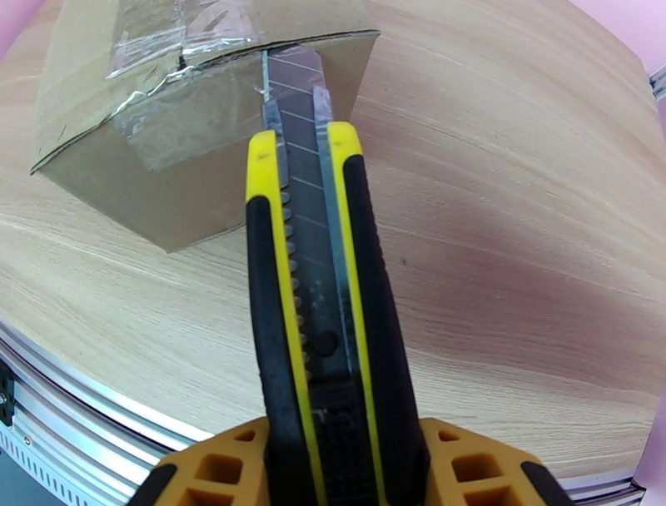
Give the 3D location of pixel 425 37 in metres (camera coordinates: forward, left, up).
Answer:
(0.291, -0.084, 0.228)

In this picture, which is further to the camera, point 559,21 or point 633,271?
point 559,21

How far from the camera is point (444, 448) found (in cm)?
7.0

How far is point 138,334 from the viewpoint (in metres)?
0.227

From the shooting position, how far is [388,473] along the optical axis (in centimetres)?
6.2

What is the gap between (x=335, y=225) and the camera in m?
0.076

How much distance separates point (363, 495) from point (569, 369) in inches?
11.40

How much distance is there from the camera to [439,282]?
25.7 centimetres

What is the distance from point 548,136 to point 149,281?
388mm

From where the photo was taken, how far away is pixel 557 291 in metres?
0.268

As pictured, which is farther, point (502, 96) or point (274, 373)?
point (502, 96)

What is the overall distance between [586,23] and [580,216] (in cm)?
39.4

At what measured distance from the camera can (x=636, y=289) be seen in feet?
0.927

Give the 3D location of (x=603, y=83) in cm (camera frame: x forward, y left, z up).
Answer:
(32.3, -36.2, 24.7)

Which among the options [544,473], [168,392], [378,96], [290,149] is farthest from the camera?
[378,96]

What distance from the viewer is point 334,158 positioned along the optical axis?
77mm

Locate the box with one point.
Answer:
(151,125)

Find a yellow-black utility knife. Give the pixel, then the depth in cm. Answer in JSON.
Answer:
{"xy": [321, 275], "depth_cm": 7.4}
